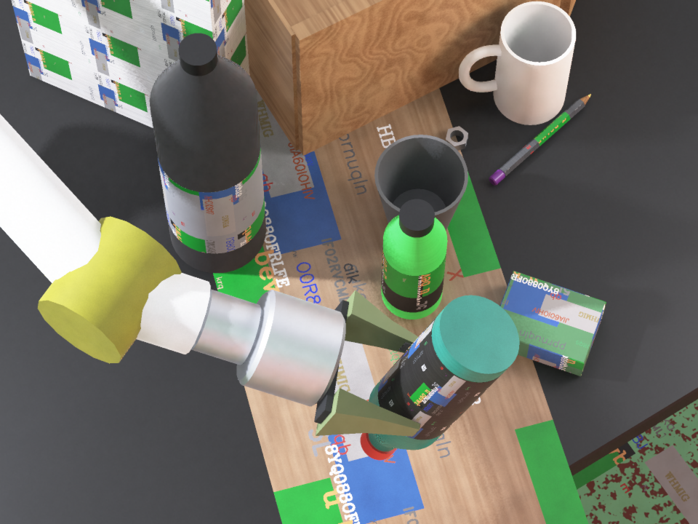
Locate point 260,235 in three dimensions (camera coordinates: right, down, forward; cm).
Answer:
(-8.0, -2.4, 194.0)

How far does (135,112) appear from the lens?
2.004 m

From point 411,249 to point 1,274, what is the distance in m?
0.389

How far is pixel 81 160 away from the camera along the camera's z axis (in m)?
2.001

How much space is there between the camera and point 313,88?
190.7 cm

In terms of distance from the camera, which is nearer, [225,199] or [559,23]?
[225,199]

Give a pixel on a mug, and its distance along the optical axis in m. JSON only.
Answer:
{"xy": [523, 78], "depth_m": 1.949}

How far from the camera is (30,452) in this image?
1.873 m

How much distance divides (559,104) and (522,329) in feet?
0.789

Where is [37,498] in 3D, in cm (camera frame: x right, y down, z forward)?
(-26.8, 20.4, 185.4)

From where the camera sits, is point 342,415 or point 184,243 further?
point 184,243

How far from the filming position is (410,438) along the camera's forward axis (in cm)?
168.6

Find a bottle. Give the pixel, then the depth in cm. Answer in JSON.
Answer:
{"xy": [444, 372], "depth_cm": 160.2}

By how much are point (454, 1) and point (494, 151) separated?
0.165 m

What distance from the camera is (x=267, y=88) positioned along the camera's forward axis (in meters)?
1.991

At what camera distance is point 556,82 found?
1961 millimetres

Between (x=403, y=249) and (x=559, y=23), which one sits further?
(x=559, y=23)

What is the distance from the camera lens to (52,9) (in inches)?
74.95

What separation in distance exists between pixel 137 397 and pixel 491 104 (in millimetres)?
438
